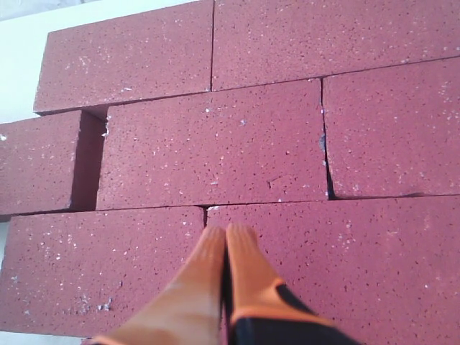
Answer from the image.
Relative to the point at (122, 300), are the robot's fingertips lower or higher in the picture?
Higher.

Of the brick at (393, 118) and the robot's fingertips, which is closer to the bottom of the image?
The robot's fingertips.

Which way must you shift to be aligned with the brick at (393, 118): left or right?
Right.

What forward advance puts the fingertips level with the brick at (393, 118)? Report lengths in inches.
About 7.7 inches.

